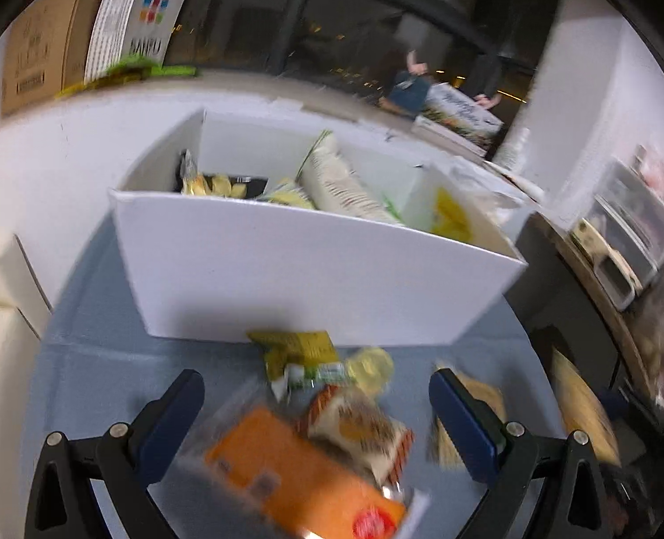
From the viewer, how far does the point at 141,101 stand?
0.257 meters

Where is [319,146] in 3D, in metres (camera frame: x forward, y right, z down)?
(0.257, -0.012, -0.125)

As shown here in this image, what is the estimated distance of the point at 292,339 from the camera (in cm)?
16.5

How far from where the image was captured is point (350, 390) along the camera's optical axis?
17.0 cm

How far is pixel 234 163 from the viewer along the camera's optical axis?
0.284m

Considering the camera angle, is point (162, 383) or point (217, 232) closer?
point (217, 232)

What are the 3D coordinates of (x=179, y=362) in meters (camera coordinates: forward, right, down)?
(0.159, -0.105, 0.063)

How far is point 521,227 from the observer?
1.922 feet

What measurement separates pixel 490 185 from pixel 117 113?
1.772 ft

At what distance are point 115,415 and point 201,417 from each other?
61mm

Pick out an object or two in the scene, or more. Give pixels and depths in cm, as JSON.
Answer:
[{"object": "pale yellow jelly cup", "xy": [371, 366], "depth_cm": 18.4}, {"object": "orange pack", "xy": [298, 477], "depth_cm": 12.1}, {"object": "beige pack", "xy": [360, 428], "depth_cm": 15.0}, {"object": "green pack", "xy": [298, 353], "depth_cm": 15.9}, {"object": "white box", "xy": [302, 273], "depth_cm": 14.7}]

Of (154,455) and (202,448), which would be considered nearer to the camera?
(154,455)

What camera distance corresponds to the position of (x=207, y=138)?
25.6cm

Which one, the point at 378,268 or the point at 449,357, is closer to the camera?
the point at 378,268

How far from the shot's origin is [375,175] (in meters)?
0.326

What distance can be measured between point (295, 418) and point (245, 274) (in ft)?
0.319

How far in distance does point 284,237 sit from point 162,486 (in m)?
0.161

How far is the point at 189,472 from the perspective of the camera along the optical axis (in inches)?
4.32
